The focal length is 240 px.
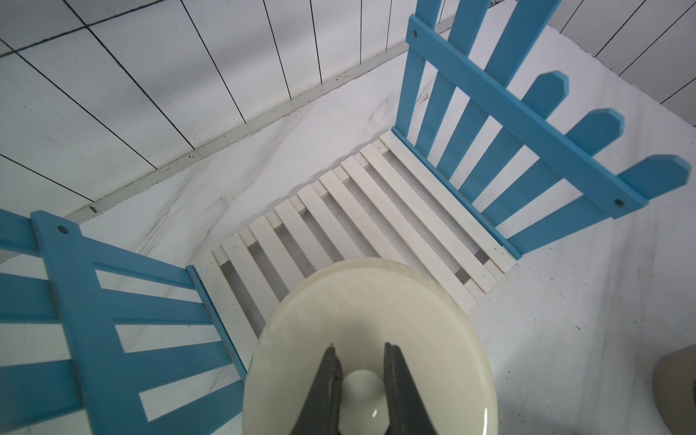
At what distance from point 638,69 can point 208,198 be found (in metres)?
0.689

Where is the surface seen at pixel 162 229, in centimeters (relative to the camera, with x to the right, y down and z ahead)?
(-21.7, 1.2, 26.9)

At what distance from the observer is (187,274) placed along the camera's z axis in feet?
0.780

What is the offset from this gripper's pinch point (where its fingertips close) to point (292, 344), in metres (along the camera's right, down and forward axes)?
(-0.029, 0.001, 0.011)

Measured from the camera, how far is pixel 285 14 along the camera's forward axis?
10.89 inches

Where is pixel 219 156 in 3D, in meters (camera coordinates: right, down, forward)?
(-0.173, -0.072, 0.304)

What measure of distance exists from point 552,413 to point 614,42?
1.794 feet

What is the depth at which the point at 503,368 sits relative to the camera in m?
0.236

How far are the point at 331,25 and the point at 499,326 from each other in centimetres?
39.2

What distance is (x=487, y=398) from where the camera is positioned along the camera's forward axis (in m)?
0.097

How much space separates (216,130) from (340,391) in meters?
0.338

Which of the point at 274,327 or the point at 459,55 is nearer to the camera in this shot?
the point at 274,327

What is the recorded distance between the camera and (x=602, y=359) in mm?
243

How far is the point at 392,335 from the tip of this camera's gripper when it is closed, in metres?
0.016

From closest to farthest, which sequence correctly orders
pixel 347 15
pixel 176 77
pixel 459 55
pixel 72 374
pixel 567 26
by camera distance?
pixel 72 374, pixel 459 55, pixel 176 77, pixel 347 15, pixel 567 26

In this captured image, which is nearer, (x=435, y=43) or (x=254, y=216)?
(x=435, y=43)

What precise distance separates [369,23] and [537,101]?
0.290 meters

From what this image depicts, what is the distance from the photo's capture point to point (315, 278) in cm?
11.6

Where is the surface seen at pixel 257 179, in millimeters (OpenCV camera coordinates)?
(-123, -44, 295)

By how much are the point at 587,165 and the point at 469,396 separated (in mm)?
148

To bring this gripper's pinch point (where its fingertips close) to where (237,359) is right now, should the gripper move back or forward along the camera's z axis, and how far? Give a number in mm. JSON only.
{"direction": "forward", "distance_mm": 120}

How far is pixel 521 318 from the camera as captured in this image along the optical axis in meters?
0.253

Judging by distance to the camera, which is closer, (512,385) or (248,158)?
(512,385)

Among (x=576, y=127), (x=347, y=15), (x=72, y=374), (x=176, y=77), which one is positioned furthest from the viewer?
(x=347, y=15)

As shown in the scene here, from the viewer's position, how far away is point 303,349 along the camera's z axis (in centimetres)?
10.4

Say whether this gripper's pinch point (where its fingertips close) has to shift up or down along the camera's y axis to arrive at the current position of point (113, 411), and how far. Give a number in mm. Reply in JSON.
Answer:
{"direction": "down", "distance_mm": 27}

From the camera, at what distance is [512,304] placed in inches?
10.11
